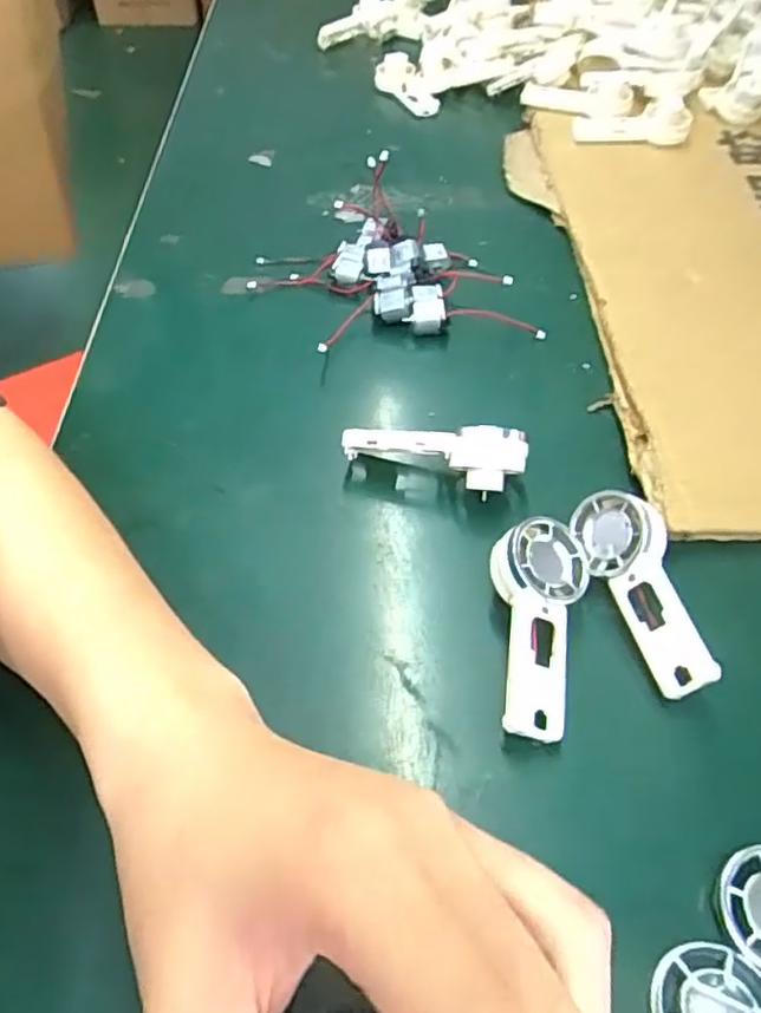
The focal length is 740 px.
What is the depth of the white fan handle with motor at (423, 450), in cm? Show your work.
Endpoints: (343, 452), (529, 452)
Actual size ≈ 9.3 cm
Size in the image = 529 − 343 = 186 px
Depth = focal length × actual size / size in the image = 740 × 9.3 / 186 = 37.0 cm
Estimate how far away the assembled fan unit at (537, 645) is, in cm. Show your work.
Endpoints: (533, 518), (551, 744)
Actual size ≈ 9.4 cm
Size in the image = √((551 − 533)² + (744 − 518)²) = 227 px
Depth = focal length × actual size / size in the image = 740 × 9.4 / 227 = 30.6 cm
